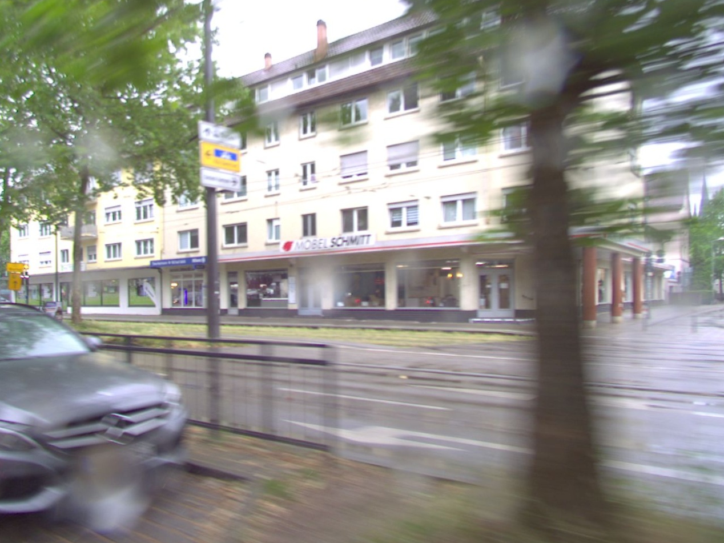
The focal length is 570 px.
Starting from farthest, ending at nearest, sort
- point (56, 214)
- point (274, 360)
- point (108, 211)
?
point (108, 211), point (56, 214), point (274, 360)

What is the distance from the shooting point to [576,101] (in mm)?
2676

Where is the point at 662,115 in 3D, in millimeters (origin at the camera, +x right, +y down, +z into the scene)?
(1736, -885, 3665)

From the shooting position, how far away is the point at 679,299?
63.6 meters

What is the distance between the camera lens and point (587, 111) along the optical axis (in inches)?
119

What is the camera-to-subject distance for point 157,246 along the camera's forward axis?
126 ft

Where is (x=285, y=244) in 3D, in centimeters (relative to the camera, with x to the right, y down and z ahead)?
(-438, -148, 3200)

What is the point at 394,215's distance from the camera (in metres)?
28.8

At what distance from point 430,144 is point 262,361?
10.9 m

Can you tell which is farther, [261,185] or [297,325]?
[261,185]

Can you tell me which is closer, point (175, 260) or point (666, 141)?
point (666, 141)

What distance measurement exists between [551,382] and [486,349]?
21.3ft

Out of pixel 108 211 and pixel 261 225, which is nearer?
pixel 261 225

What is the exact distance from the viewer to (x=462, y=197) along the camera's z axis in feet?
87.0

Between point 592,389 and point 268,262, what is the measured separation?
23900 mm

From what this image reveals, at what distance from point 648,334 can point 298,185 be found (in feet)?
59.6

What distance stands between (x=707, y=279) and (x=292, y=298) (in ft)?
194

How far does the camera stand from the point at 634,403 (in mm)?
8038

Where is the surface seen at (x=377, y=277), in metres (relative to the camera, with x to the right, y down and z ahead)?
(0.86, 0.36, 34.38)

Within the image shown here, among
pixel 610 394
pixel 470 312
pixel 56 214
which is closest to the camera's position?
pixel 610 394

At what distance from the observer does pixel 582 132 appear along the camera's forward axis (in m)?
2.94

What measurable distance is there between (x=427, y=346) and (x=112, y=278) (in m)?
32.0

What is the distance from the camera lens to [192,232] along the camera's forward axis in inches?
1435
